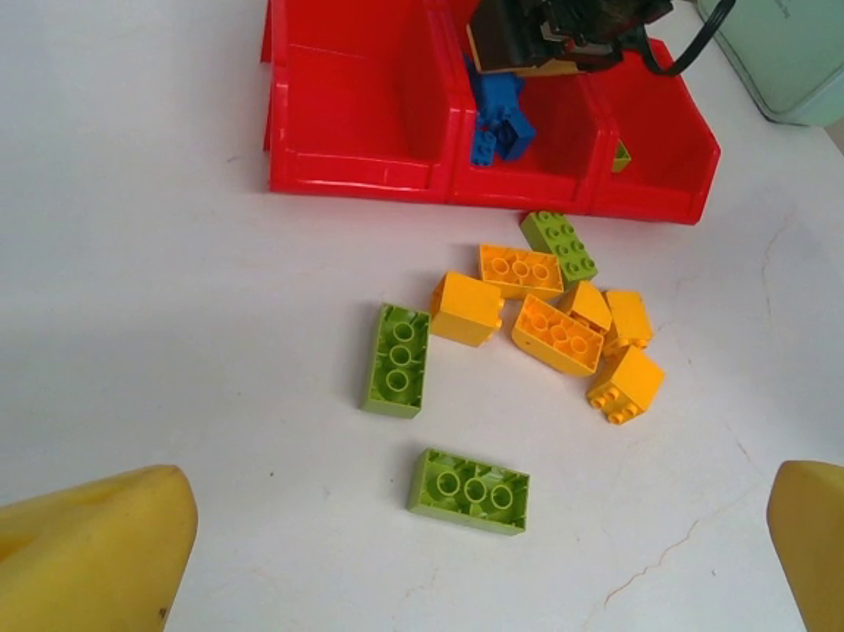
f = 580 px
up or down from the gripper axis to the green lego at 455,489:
Down.
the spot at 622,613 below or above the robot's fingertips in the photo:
Below.
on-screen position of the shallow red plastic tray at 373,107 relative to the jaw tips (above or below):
Above.
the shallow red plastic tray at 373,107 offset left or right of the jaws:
Left by 82 mm.
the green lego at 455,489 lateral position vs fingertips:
Left by 11 mm.
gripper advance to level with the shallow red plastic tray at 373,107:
407 mm.
